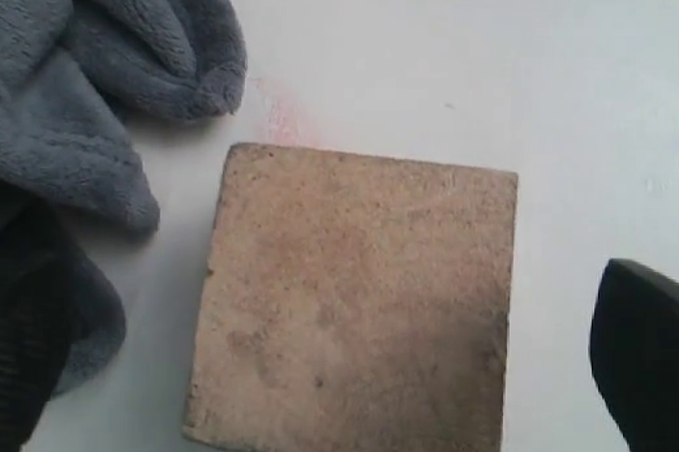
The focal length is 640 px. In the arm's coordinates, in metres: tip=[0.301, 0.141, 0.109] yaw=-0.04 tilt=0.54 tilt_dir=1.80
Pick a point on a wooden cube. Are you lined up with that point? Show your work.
Wooden cube: at (356, 314)
Where the gripper would land: (348, 319)
Gap right in the image ~ 0.002 m
Gap up in the image ~ 0.002 m
Image right, in the arm's axes = (cos(yaw), sin(yaw)) = (cos(-0.04), sin(-0.04)) = (0.999, -0.040)
Image up, in the arm's axes = (-sin(yaw), cos(yaw)) = (0.040, 0.999)
Move = gap right * image right + gap up * image up = 0.002 * (0.999, -0.040) + 0.002 * (0.040, 0.999) = (0.002, 0.002) m
Goal = tip + move = (0.301, 0.141) + (0.002, 0.002) = (0.303, 0.143) m
Distance to move = sqrt(0.002**2 + 0.002**2) = 0.003 m
Lined up (within 0.02 m)? 0.003 < 0.02, so yes
